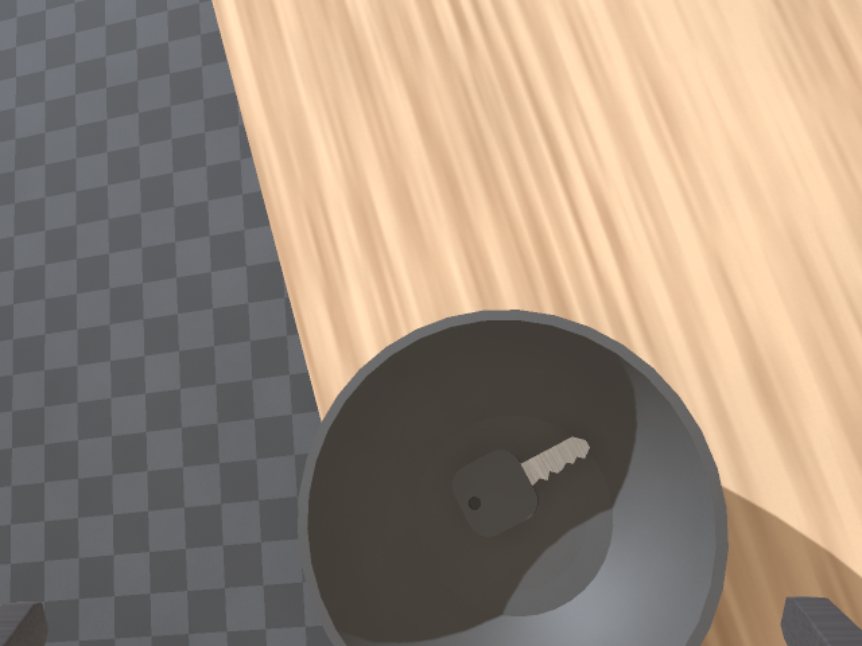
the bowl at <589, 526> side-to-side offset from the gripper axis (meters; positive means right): 0.055
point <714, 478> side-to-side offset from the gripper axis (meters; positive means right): 0.079
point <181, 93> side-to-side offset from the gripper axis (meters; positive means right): -0.089
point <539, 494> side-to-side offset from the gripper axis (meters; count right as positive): 0.041
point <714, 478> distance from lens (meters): 0.205
